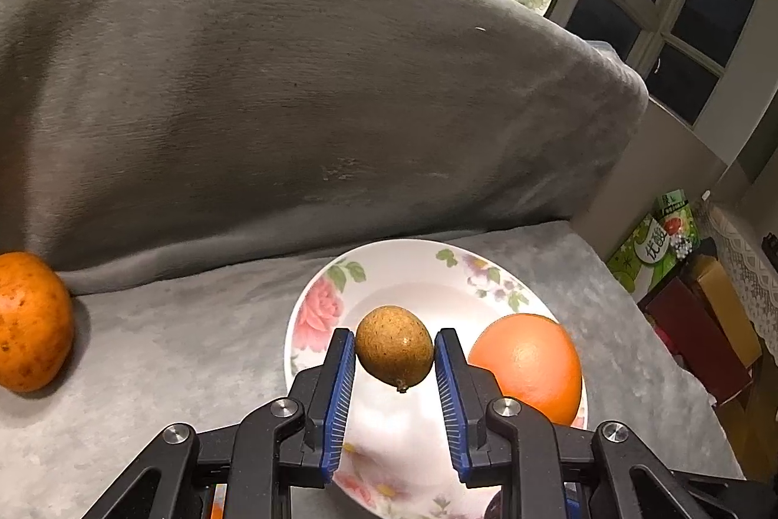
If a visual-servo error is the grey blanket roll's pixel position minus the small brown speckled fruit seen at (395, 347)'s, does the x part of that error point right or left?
left
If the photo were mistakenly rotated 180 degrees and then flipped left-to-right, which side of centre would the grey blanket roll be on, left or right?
left
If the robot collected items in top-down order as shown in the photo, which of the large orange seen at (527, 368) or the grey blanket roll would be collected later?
the large orange
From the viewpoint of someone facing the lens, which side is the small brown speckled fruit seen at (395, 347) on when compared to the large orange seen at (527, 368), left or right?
right
